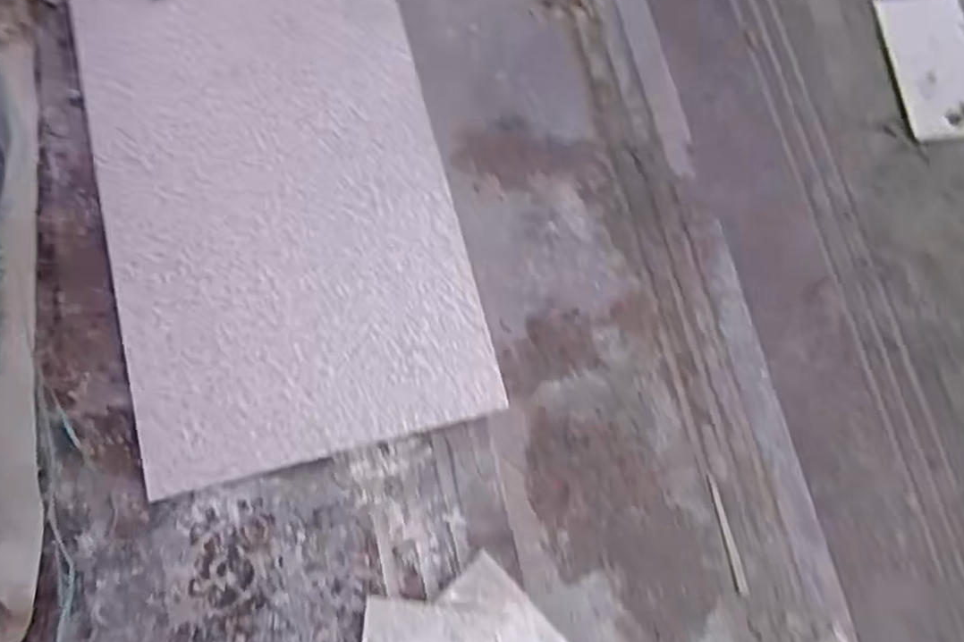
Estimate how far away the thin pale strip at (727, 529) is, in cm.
73.9
